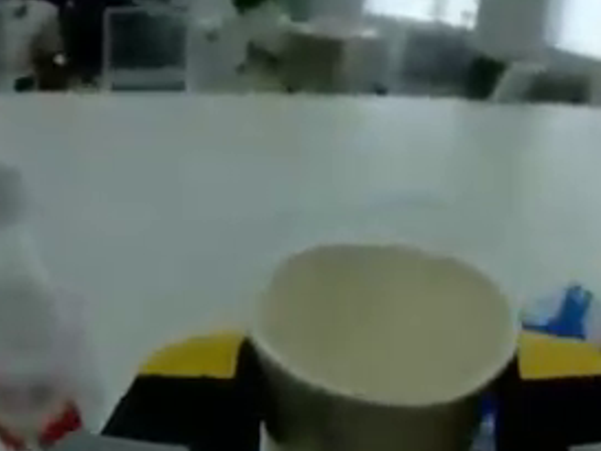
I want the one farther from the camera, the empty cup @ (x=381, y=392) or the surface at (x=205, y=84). the surface at (x=205, y=84)
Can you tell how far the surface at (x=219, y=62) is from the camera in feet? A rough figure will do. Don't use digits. nine feet
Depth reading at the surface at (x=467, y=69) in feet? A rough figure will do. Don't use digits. eight feet
